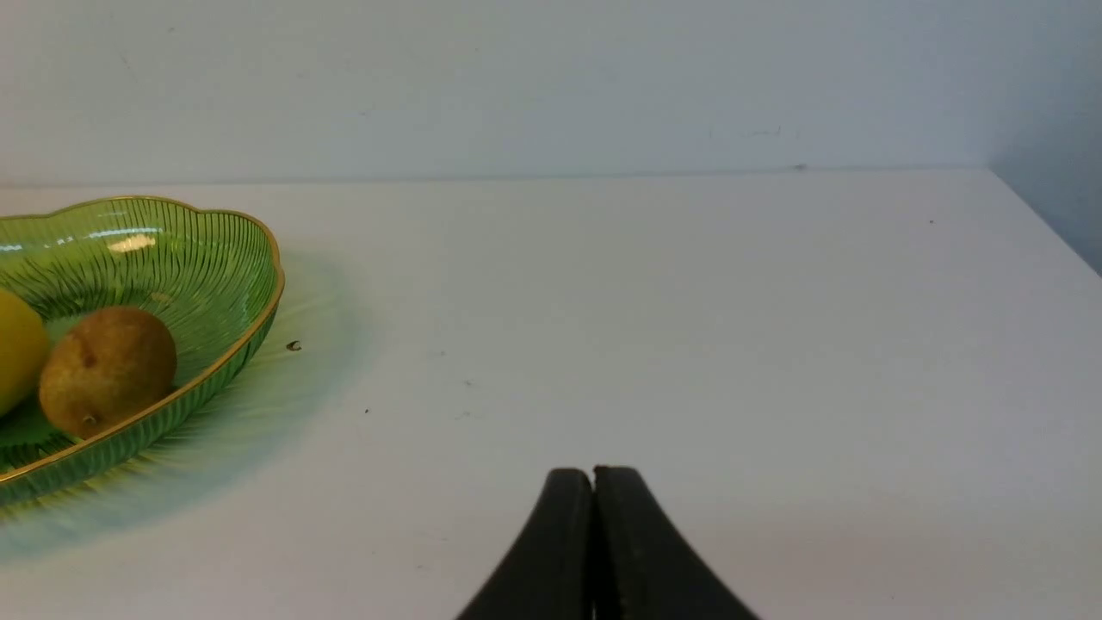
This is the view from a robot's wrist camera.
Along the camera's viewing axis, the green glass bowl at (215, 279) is 0.455 m out.
